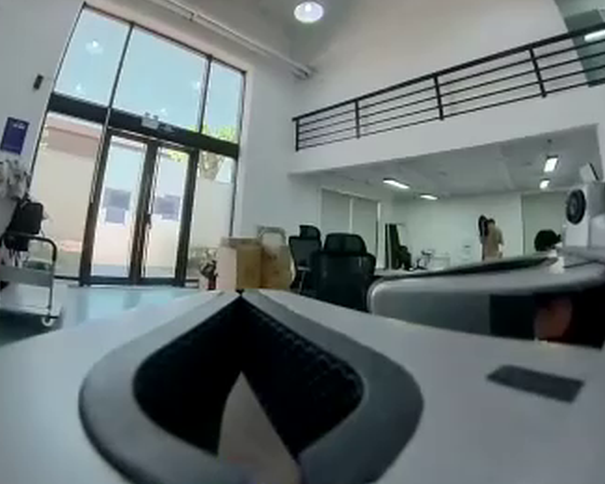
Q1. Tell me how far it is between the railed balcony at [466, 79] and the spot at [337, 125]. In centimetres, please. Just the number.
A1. 260.2

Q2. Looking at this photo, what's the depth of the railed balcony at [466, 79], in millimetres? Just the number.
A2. 3800

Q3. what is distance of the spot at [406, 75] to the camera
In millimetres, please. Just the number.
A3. 4458

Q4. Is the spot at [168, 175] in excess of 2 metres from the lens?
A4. yes

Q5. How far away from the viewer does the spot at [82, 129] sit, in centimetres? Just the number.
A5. 314.3

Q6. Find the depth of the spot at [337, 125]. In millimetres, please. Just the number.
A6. 5544

